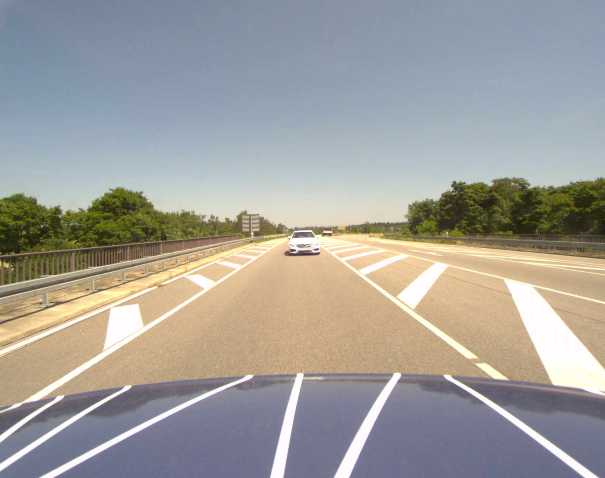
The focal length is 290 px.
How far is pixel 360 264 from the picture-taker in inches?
498

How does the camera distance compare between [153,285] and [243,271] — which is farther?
[243,271]

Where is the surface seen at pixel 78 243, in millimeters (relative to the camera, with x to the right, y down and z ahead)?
(-34130, 575, 43548)

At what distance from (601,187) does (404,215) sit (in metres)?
39.8

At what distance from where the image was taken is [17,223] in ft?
112

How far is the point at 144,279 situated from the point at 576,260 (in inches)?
761

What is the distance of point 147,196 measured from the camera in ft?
133

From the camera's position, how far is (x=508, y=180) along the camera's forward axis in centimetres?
3870

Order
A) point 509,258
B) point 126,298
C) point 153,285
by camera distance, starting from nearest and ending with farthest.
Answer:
point 126,298
point 153,285
point 509,258

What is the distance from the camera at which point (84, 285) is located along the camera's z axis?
256 inches

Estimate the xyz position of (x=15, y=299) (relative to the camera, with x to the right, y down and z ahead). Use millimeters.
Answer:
(-4883, 1026, 4885)

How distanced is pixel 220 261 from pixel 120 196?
1099 inches

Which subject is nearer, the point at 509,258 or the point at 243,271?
the point at 243,271

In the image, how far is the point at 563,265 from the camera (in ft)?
40.5

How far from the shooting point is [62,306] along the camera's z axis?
638cm

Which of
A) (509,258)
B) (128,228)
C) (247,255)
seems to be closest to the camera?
(509,258)

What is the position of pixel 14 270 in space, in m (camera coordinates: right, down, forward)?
(-6.17, 0.66, 6.13)

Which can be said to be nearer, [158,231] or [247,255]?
[247,255]

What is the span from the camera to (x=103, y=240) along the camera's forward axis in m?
33.1

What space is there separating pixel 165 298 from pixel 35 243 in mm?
44969

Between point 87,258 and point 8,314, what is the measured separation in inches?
108

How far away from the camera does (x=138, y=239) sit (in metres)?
34.7

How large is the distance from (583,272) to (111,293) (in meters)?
15.4
